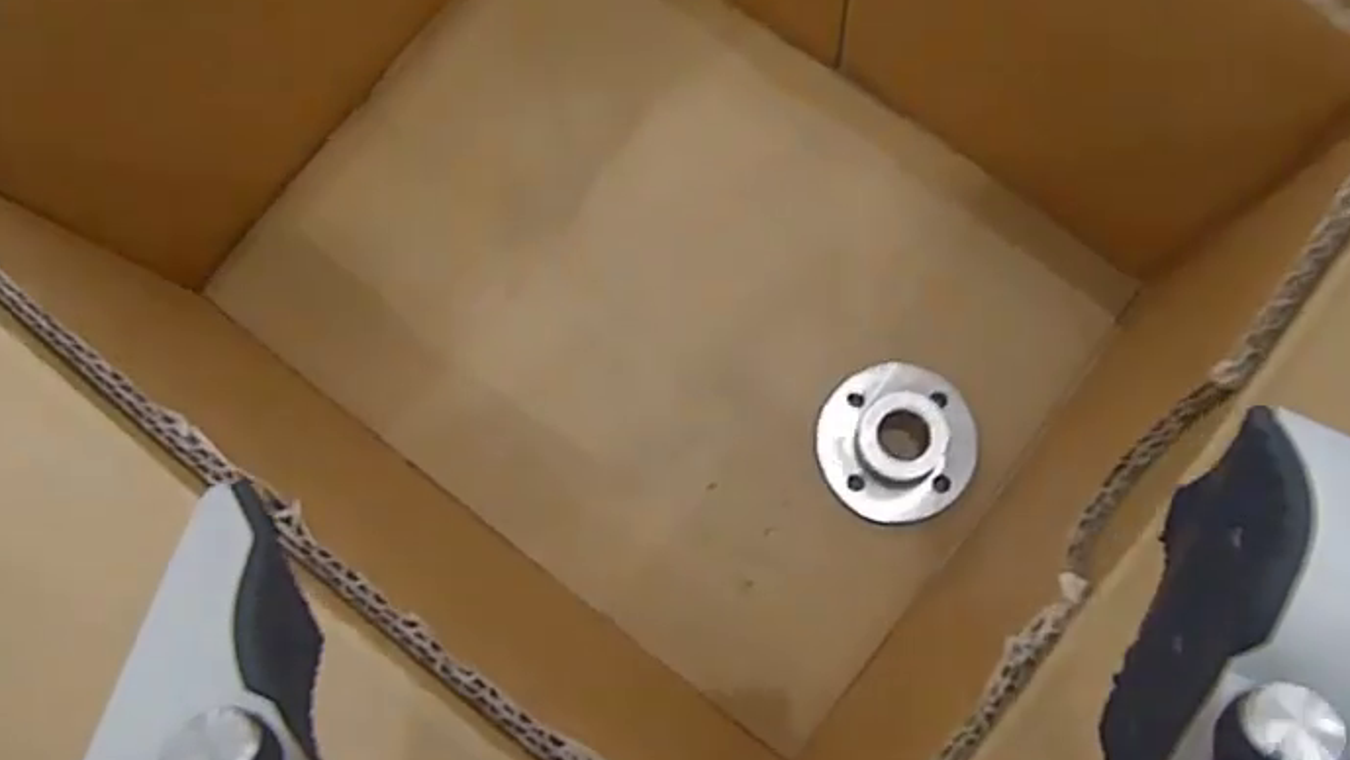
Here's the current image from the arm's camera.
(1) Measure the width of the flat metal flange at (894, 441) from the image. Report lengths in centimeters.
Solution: 5.8
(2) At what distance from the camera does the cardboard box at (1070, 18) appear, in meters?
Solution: 0.253
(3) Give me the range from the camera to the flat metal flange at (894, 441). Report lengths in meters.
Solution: 0.340
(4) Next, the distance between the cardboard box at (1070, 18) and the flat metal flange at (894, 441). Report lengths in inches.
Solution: 5.9
